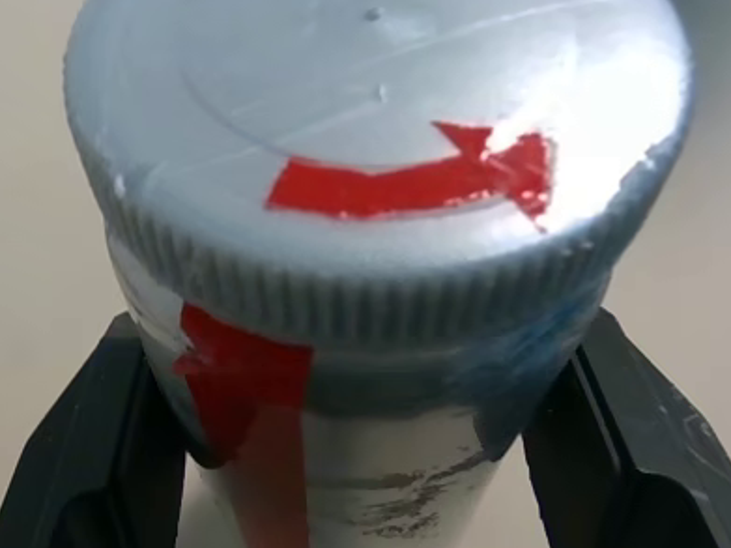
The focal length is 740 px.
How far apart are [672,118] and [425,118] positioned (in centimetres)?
2.1

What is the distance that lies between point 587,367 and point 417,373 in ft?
0.114

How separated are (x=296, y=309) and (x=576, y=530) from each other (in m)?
0.054

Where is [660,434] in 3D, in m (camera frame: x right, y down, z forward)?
(0.032, 0.017, 0.083)

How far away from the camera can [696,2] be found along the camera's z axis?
0.304 m

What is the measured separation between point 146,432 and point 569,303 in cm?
5.1

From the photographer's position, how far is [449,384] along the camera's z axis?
68mm

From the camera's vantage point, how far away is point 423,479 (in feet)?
0.284

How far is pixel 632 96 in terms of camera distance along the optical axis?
6.5 centimetres

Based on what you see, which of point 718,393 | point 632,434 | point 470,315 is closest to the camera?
point 470,315

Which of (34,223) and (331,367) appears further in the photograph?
(34,223)

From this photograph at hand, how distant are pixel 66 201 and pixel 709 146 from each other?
212mm

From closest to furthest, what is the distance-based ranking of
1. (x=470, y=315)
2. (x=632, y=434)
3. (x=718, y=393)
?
(x=470, y=315)
(x=632, y=434)
(x=718, y=393)

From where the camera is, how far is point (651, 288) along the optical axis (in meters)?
0.223

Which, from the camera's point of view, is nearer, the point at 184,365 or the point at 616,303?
the point at 184,365

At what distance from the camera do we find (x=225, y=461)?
3.45 inches

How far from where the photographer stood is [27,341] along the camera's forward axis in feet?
0.605

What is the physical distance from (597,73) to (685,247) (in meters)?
0.184

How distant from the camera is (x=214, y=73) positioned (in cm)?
6.4

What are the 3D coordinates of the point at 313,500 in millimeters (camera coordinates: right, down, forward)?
(-6, 27, 88)

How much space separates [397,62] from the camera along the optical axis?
6.7 cm

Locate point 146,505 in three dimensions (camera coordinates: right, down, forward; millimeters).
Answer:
(-26, 28, 86)

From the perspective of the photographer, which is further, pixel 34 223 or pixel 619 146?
pixel 34 223
